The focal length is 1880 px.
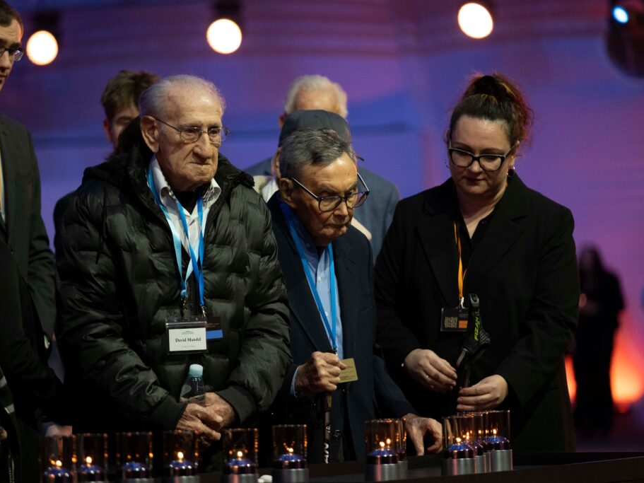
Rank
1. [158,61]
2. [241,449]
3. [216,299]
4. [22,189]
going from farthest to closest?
[158,61]
[22,189]
[216,299]
[241,449]

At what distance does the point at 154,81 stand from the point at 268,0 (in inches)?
341

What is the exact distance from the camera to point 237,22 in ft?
45.3

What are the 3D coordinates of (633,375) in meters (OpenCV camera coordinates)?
(2.78, 1.19, 16.82)

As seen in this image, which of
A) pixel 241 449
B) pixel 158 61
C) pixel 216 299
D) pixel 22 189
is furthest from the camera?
pixel 158 61

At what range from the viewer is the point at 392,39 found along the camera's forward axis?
16863 millimetres

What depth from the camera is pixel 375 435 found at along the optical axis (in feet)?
13.9

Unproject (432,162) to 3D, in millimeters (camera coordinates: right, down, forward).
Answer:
(979, -703, 16693)

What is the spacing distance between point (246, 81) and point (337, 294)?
1086 centimetres

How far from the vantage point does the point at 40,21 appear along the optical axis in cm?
1382

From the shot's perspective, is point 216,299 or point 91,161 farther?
point 91,161

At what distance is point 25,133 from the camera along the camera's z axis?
6872mm

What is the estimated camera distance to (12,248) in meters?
6.45

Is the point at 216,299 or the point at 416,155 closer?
the point at 216,299

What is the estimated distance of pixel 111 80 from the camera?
7870 millimetres

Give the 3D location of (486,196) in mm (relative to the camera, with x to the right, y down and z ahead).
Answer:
(535, -145, 6106)

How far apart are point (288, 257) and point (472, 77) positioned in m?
1.05

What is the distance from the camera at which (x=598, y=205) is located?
17.0 meters

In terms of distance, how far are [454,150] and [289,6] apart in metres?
10.8

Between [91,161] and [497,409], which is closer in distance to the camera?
[497,409]

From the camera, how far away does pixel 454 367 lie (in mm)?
5853

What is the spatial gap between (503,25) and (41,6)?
4.23 metres

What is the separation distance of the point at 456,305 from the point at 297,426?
1.94 metres
